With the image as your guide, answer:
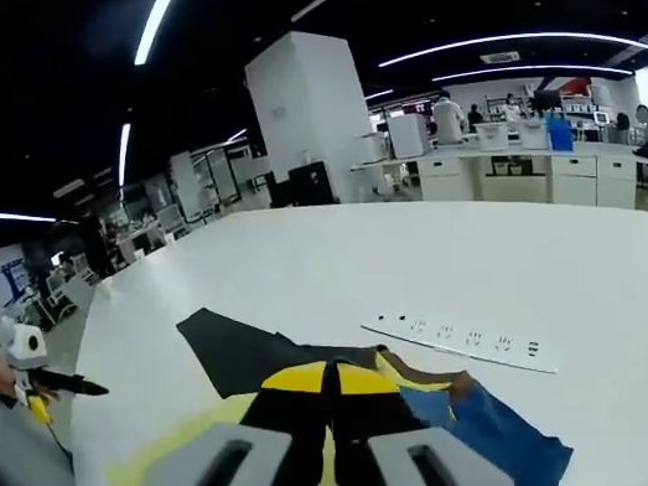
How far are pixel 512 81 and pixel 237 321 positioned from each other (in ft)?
24.892

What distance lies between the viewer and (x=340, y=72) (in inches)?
109.41

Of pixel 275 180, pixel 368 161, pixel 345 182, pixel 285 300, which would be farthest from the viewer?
pixel 275 180

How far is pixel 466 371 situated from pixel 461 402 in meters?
0.043

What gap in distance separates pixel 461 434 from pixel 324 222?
2.809ft

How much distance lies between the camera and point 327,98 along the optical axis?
2.667 meters

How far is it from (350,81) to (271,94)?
102.1cm

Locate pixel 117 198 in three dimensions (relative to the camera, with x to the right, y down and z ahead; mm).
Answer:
(-4926, -1038, 4712)

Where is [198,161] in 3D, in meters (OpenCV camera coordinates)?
(-3.180, -2.056, 5.860)

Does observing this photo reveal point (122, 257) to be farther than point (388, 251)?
Yes

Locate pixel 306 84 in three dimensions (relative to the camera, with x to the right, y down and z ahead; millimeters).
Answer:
(-192, -1712, 2454)

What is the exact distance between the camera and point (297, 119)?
2.730 metres

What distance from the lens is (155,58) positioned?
6.619 feet

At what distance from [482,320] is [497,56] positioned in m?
6.556

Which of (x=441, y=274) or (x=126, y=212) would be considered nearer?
(x=441, y=274)

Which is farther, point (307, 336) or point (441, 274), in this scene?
point (441, 274)

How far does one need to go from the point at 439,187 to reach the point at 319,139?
137.1 cm

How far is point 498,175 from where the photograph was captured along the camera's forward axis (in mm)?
3570

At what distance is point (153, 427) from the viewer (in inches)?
9.64

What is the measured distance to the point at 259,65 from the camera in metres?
2.711

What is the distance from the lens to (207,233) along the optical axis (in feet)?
4.674

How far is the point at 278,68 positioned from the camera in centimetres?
257.6

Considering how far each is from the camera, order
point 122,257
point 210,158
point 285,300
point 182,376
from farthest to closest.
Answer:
point 210,158 → point 122,257 → point 285,300 → point 182,376
